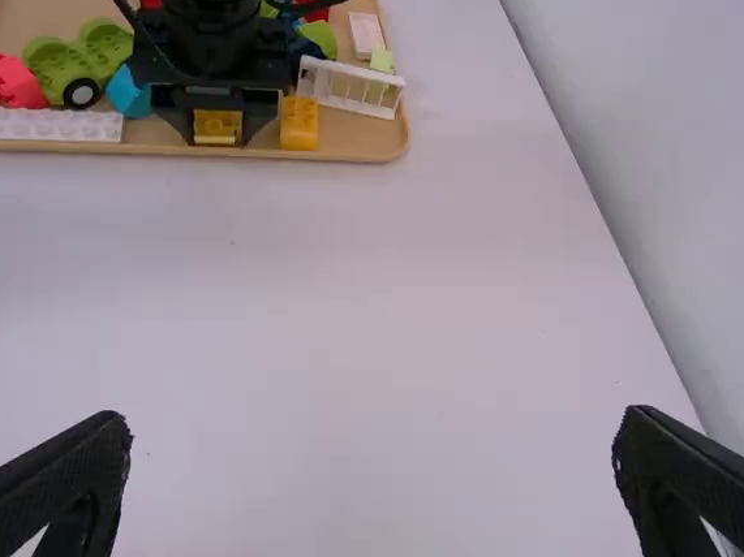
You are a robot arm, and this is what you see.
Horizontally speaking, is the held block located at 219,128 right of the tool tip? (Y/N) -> N
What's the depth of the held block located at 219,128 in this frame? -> about 41.3 centimeters
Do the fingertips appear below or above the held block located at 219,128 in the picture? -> below
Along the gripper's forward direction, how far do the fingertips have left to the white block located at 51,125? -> about 32.6 centimeters
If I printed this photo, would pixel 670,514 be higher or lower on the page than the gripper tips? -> lower
